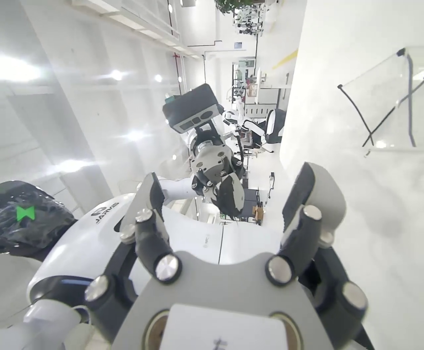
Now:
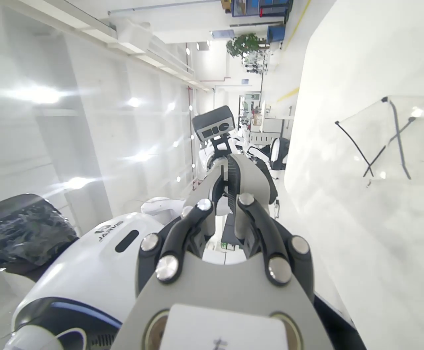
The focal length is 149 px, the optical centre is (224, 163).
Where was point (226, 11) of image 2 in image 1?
out of view
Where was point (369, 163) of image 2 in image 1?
[371, 131]
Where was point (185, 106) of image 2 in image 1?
[173, 78]
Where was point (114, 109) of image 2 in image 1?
[94, 83]
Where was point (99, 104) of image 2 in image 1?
[76, 78]
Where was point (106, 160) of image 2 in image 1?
[97, 141]
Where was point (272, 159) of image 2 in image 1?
[268, 133]
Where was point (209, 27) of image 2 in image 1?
out of view
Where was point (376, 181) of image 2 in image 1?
[376, 150]
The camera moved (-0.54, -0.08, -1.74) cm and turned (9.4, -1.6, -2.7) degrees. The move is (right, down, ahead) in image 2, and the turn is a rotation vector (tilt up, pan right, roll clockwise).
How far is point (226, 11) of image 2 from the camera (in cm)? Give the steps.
Same point in image 1: out of view, so can't triangulate
Depth ≈ 439.6 cm
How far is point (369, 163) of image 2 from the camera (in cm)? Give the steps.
Same point in image 1: (371, 131)
Lens distortion: small
Without the rotation = (371, 131) rotated by (-9.4, 1.6, 2.7) degrees = (377, 162)
Shift in x = 377 − 369 = 8 px, too small to triangulate
Depth ≈ 22.7 cm
